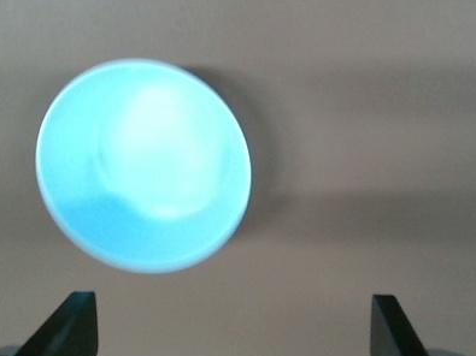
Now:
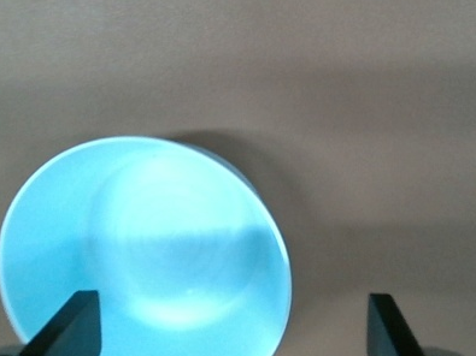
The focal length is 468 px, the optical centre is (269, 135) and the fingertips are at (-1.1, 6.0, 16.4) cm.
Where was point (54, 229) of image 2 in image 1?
[73, 141]
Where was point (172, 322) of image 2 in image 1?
[161, 214]
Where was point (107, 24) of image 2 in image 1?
out of view
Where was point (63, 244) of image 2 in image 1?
[79, 155]
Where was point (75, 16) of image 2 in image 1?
out of view
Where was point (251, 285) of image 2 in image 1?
[222, 184]
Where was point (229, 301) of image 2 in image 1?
[205, 197]
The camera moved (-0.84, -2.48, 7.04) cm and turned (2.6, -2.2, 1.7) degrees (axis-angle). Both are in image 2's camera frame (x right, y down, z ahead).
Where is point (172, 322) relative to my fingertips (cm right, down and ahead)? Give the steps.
Same point in image 1: (161, 214)
Lens distortion: small
Without the rotation = (161, 214) rotated by (-2.6, 2.2, -1.7) degrees = (182, 238)
Disparity in y = 238 - 322 = -84 px
Pixels from centre = 238 - 135 = 103 px
Depth = (focal length * move down - pixels from centre * move ahead) / disparity = (468 * (-2.48) - 103 * 7.04) / (-84) = (-1160.64 - 725.12) / (-84) = -1885.76 / (-84) = 22.4 cm
Right of the camera: about -4.6 cm
Down from the camera: about 9.1 cm
Offset = (right, down, depth) - fingertips = (-4.6, 9.1, 22.4) - (-1.1, 6.0, 16.4) = (-3.5, 3.1, 6.0) cm
Would closing now pinch that exact spot? no
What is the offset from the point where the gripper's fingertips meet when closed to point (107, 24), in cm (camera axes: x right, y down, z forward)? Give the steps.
Same point in image 1: out of view, so can't triangulate
Estimated depth: about 21.0 cm
Right of the camera = (x - centre x) * depth / focal length = (107 - 269) * 21.0 / 468 = -7.3 cm
Down from the camera = (y - centre y) * depth / focal length = (24 - 135) * 21.0 / 468 = -5.0 cm
Offset = (right, down, depth) - fingertips = (-7.3, -5.0, 21.0) - (-1.1, 6.0, 16.4) = (-6.2, -11.0, 4.6) cm
Would closing now pinch that exact spot? no
